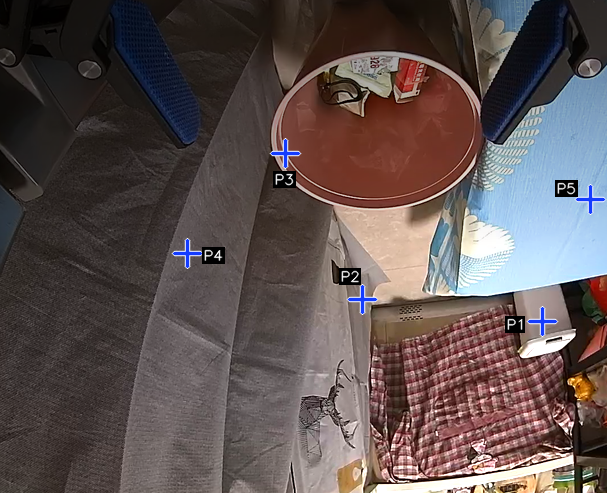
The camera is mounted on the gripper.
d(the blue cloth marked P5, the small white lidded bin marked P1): 83.1 centimeters
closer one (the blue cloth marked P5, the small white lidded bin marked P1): the blue cloth
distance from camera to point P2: 124.9 centimeters
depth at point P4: 31.0 centimeters
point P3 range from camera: 42.0 centimeters
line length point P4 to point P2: 101.0 centimeters
